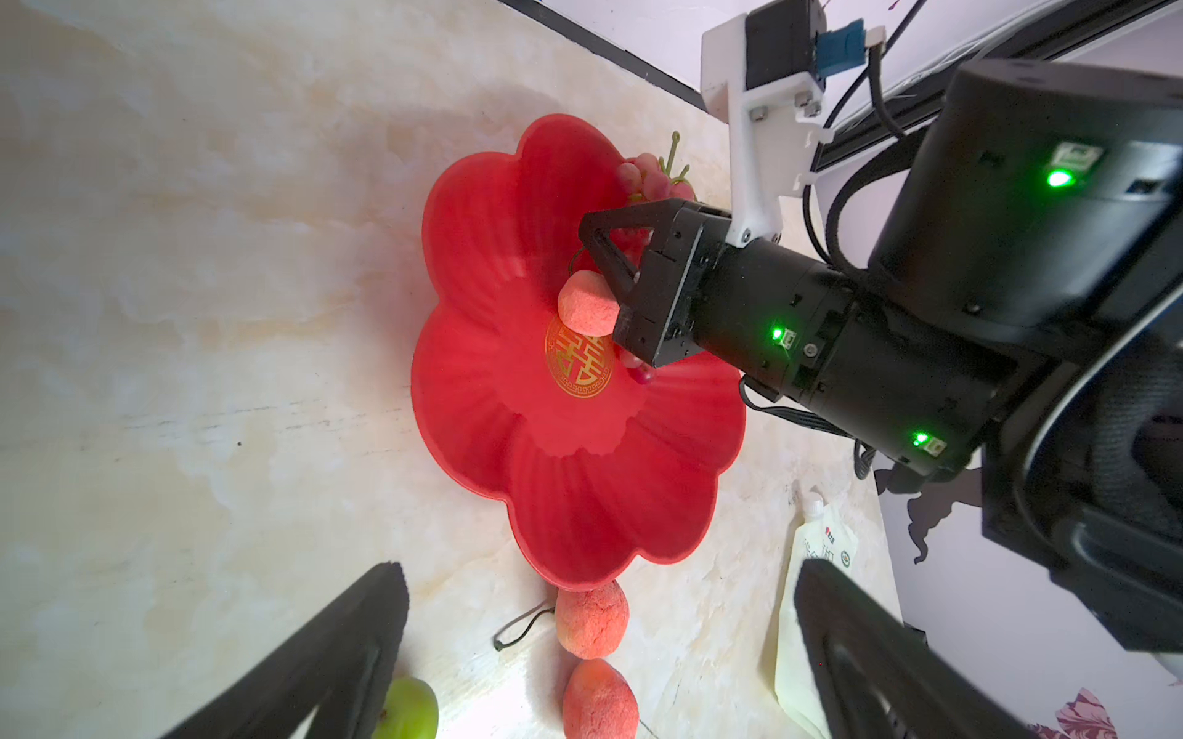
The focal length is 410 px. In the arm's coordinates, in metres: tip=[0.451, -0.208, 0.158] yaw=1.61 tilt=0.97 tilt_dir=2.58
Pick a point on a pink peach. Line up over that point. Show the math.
Pink peach: pixel (587, 302)
Spot straight below the gripper: (405, 532)
Error right in the image ≈ 0.079 m
Error up in the image ≈ 0.119 m
Image right, in the arm's axes = (cos(yaw), sin(yaw)) = (cos(1.61), sin(1.61)) = (-0.039, 0.999)
Image up, in the arm's axes = (-sin(yaw), cos(yaw)) = (-0.999, -0.039)
Move = error right × image right + error up × image up = 0.079 × (-0.039, 0.999) + 0.119 × (-0.999, -0.039) = (-0.122, 0.074) m
Target = tip + move = (0.451, -0.208) + (-0.122, 0.074) = (0.329, -0.134) m
Length of the move = √((-0.122)² + 0.074²) = 0.143 m
Lined up already (within 0.02 m)? 0.143 ≥ 0.02, so no
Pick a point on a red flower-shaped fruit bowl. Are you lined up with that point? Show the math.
Red flower-shaped fruit bowl: pixel (577, 499)
Spot straight below the gripper: (405, 532)
Error right in the image ≈ 0.091 m
Error up in the image ≈ 0.012 m
Image right, in the arm's axes = (cos(yaw), sin(yaw)) = (cos(1.61), sin(1.61)) = (-0.039, 0.999)
Image up, in the arm's axes = (-sin(yaw), cos(yaw)) = (-0.999, -0.039)
Move = error right × image right + error up × image up = 0.091 × (-0.039, 0.999) + 0.012 × (-0.999, -0.039) = (-0.016, 0.090) m
Target = tip + move = (0.451, -0.208) + (-0.016, 0.090) = (0.435, -0.118) m
Length of the move = √((-0.016)² + 0.090²) = 0.091 m
Lined up (within 0.02 m)? 0.091 ≥ 0.02, so no
